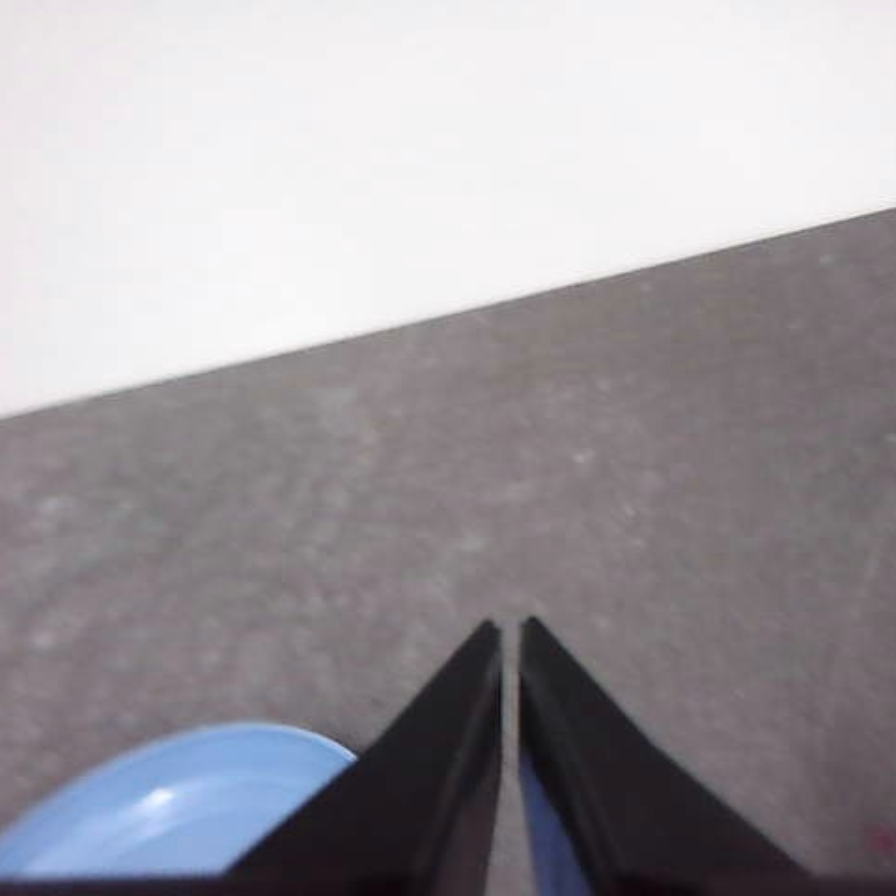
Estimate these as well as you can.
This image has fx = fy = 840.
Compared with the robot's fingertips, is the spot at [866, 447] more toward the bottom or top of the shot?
Top.
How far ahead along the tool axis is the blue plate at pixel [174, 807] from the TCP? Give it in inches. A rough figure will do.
6 in.
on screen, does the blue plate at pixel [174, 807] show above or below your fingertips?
Below.
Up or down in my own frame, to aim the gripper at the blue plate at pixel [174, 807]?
Down.
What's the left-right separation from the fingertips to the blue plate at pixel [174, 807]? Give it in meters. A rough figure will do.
Left: 0.13 m.
